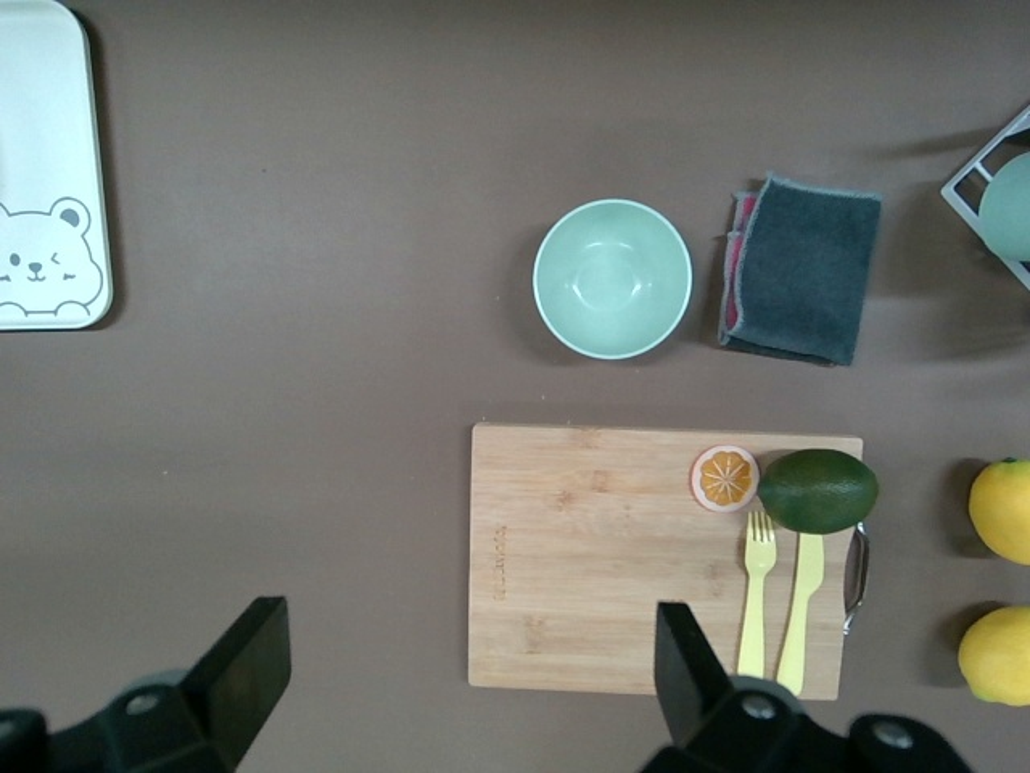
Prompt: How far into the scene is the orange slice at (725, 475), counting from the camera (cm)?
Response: 52

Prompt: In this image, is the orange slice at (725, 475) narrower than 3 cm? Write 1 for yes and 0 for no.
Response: 0

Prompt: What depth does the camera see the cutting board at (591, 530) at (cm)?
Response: 53

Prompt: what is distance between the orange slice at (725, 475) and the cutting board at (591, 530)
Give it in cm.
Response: 12

